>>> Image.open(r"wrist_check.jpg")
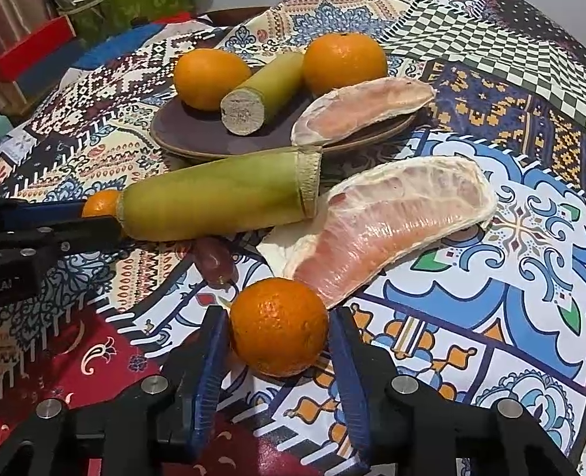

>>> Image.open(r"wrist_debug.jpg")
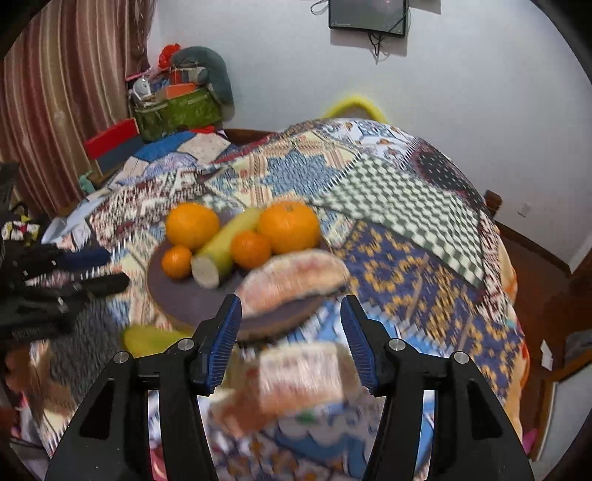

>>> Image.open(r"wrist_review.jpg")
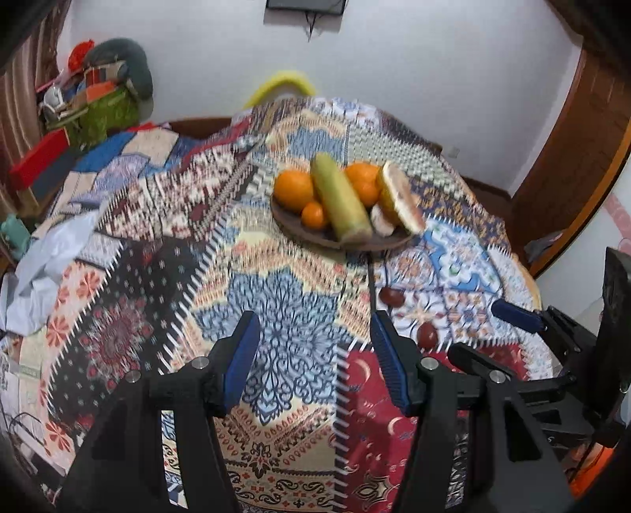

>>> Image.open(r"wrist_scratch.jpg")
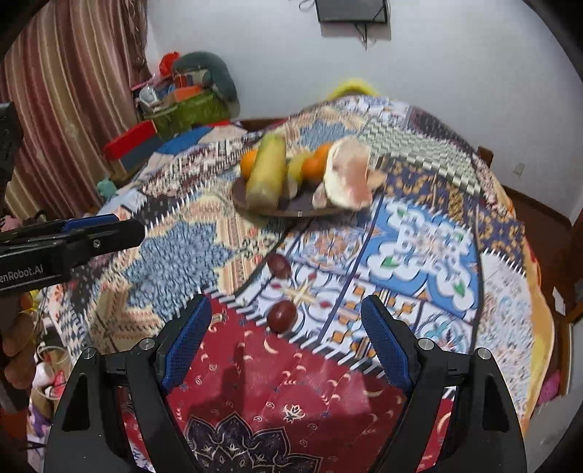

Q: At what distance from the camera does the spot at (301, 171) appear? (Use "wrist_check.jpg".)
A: Estimated at 14.3 centimeters.
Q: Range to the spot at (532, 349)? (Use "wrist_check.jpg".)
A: It's 11.8 centimeters away.
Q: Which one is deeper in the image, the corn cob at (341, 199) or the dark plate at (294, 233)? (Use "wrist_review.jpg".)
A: Looks like the dark plate.
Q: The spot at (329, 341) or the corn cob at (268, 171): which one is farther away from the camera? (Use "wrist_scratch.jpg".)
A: The corn cob at (268, 171) is the farther one.
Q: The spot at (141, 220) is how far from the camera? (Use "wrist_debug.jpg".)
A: About 27.0 centimeters from the camera.
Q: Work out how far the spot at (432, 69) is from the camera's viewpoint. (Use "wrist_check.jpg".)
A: Looks like 26.8 centimeters.
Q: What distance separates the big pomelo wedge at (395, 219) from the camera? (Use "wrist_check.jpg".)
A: Close to 15.6 centimeters.
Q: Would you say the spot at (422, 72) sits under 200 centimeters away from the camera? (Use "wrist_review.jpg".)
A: yep
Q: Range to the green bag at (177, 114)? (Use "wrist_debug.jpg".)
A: Around 113.4 centimeters.
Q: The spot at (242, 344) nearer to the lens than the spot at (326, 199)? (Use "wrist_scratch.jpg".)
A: yep
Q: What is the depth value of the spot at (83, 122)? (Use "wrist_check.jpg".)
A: 27.7 centimeters from the camera.
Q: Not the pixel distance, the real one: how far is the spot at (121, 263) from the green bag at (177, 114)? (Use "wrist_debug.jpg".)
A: That's roughly 133.5 centimeters.
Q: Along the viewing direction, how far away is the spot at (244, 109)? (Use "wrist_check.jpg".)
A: 22.2 centimeters.
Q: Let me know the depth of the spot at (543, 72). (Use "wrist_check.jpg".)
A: 26.9 centimeters, roughly.
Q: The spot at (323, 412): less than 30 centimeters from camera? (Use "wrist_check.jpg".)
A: yep
